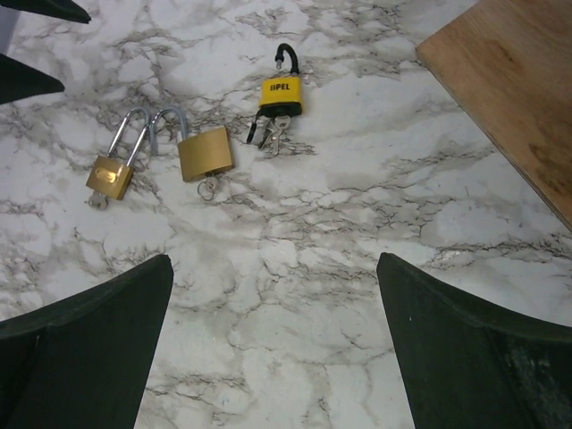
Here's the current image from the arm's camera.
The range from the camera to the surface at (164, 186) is 44.3 centimetres.
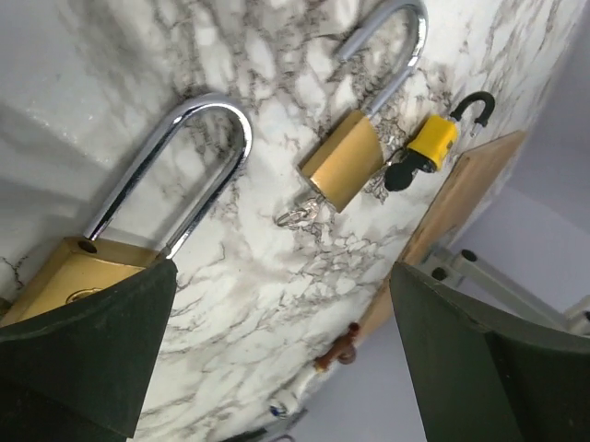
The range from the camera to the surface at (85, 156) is 12.7 centimetres.
